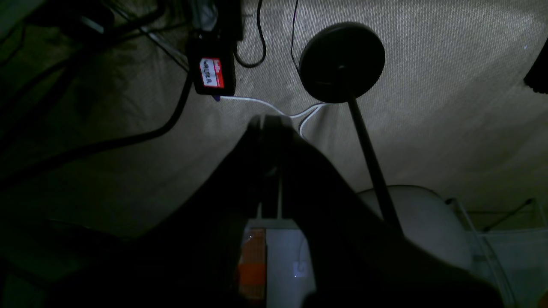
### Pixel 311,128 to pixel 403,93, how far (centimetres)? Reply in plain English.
Pixel 311,128 and pixel 403,93 sit about 29.3 centimetres from each other.

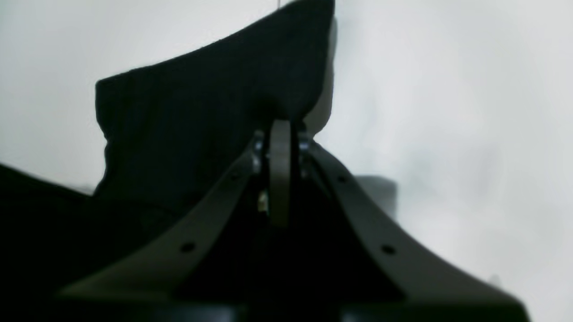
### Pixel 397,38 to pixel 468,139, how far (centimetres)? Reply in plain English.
Pixel 397,38 and pixel 468,139 sit about 8.1 centimetres from each other.

